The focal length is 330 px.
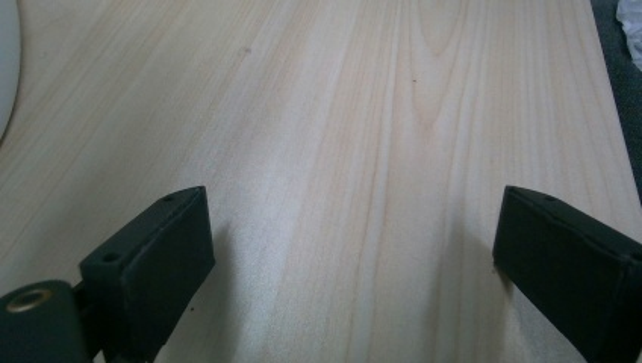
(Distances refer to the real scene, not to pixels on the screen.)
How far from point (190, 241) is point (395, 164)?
72 millimetres

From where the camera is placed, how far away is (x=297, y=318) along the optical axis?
0.300 ft

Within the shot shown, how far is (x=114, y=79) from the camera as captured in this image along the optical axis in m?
0.133

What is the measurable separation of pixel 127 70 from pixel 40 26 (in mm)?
54

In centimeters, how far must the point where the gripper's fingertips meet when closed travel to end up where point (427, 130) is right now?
4.1

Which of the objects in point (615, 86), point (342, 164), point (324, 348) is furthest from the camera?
point (615, 86)

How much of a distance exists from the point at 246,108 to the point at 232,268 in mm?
62

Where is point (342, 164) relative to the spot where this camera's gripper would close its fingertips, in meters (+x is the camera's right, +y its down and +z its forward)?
(-0.002, -0.014, 0.002)

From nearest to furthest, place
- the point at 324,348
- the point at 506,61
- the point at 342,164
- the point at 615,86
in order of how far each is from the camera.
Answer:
the point at 324,348 → the point at 342,164 → the point at 506,61 → the point at 615,86

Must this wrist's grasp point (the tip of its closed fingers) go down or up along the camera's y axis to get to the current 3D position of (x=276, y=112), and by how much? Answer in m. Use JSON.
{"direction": "up", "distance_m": 0.034}

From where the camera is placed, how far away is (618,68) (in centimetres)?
19.7

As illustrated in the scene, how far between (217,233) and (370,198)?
1.98 inches

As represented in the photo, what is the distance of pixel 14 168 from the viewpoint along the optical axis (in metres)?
0.113

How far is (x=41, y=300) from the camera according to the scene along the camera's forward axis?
0.047 metres

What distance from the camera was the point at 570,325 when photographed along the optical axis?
0.064m

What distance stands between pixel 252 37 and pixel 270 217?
8.7cm

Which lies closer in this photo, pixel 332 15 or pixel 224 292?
pixel 224 292

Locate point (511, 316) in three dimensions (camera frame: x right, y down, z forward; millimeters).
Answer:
(54, 38, 92)

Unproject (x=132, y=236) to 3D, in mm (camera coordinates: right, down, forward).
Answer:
(-35, 10, 61)

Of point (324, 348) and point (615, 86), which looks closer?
point (324, 348)

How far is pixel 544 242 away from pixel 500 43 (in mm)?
112

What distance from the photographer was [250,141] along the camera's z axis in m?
0.120

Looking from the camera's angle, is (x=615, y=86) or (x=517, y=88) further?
(x=615, y=86)

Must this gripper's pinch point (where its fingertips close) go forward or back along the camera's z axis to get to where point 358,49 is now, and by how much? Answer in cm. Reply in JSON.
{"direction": "forward", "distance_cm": 2.9}

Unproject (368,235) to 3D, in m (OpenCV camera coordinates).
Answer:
(0.015, 0.017, 0.103)

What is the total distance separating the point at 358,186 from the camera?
111 mm

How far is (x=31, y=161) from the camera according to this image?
0.114 metres
